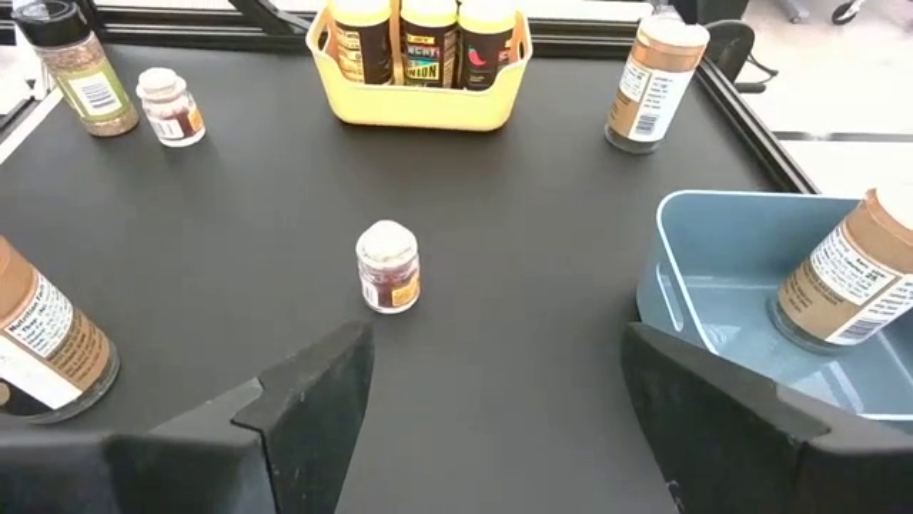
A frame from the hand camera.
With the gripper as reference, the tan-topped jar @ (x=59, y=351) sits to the left.
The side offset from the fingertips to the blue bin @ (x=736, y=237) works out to 18.8cm to the right.
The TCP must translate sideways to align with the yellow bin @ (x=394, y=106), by 7.2cm to the left.
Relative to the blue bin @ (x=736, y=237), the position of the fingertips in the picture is lower.
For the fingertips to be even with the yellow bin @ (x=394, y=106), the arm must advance 36.2cm.
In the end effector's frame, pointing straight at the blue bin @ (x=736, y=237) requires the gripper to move down.
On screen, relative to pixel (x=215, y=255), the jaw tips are lower.
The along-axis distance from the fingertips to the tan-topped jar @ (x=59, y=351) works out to 10.6cm.
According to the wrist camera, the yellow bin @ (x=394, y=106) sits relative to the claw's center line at 3.7cm up.
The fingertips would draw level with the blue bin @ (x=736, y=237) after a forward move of 21.8cm.
